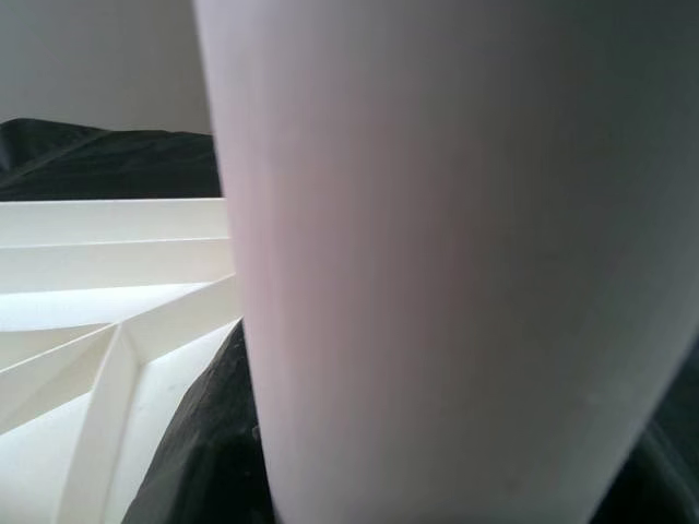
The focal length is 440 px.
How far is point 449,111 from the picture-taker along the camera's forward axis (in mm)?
41

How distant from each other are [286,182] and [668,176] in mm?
39

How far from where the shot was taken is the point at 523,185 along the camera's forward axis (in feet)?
0.139

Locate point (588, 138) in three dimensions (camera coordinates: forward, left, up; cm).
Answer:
(4.1, -2.2, 1.1)

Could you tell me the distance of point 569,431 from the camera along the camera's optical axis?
0.185 ft

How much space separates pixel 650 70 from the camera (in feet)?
0.128

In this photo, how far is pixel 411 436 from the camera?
56 mm

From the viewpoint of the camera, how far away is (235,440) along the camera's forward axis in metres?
0.060

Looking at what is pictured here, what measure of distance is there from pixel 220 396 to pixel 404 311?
0.033m

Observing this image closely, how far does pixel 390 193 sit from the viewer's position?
0.147 ft

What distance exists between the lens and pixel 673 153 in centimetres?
4.2

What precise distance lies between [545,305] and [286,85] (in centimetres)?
3.6

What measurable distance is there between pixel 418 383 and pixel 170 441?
0.120 feet

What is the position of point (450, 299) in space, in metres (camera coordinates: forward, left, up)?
(0.047, -0.011, -0.004)

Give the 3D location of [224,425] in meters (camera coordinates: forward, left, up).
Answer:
(0.061, 0.018, -0.023)

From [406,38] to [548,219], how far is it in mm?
22

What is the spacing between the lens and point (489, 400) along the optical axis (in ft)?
0.172

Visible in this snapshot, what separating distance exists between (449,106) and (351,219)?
0.015m
